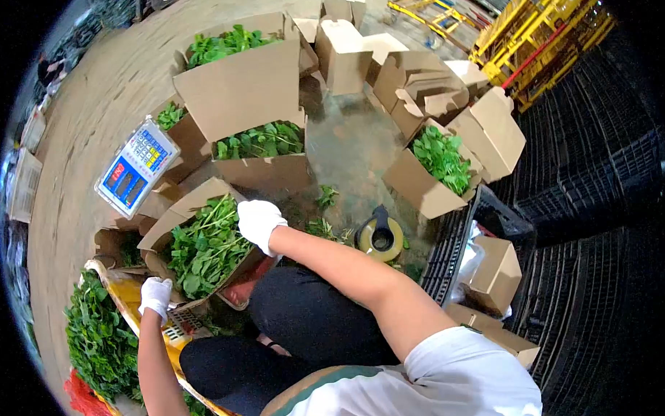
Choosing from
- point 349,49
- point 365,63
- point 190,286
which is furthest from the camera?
point 365,63

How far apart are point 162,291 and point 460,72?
46.61 inches

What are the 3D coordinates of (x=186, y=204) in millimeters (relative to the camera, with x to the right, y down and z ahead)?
(-311, -8, 399)

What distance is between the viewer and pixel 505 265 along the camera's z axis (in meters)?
0.497

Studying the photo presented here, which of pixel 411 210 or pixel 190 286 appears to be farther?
pixel 411 210

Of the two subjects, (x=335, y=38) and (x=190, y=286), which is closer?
(x=190, y=286)

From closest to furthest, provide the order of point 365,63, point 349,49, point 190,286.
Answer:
point 190,286, point 349,49, point 365,63

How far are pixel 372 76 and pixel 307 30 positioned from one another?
414 mm

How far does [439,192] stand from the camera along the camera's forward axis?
67.2cm

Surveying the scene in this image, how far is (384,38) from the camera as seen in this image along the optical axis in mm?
782

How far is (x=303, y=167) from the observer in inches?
31.27

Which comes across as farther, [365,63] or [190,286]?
[365,63]

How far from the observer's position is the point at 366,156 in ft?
2.749

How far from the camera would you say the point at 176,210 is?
394mm

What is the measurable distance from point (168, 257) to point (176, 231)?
0.136 m

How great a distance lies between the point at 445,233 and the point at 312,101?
735mm

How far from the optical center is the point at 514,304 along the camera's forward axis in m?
0.549

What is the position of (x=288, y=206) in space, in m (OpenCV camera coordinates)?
(-0.153, -0.006, 0.767)

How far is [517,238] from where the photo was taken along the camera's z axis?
63.5 centimetres

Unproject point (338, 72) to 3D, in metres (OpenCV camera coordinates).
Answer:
(0.023, -0.520, 0.743)

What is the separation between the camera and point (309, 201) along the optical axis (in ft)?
2.527

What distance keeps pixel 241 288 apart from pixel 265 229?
0.326m

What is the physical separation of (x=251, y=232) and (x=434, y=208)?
61.2cm
